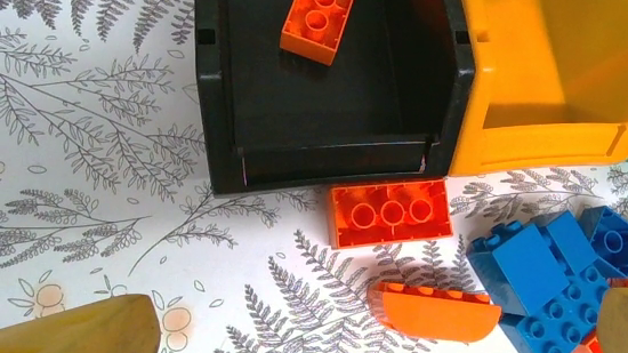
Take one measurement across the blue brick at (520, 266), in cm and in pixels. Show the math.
True span ~ 4.2 cm
Opposite edges: (485, 288), (549, 249)
Span in the image = sqrt((549 - 485)**2 + (288 - 249)**2) = 75 px
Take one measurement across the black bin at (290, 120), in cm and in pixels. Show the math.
True span ~ 11.7 cm
Opposite edges: (197, 34), (465, 28)
Span in the image = sqrt((465 - 197)**2 + (34 - 28)**2) = 268 px
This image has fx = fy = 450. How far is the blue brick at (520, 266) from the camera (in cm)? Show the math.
Distance = focal length * true span / span in the image = 450 * 4.2 / 75 = 25.2 cm
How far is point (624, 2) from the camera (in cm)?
25.5
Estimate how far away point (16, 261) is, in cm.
20.6
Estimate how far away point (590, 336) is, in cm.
24.7
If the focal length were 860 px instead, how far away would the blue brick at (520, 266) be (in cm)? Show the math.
Distance = focal length * true span / span in the image = 860 * 4.2 / 75 = 48.2 cm
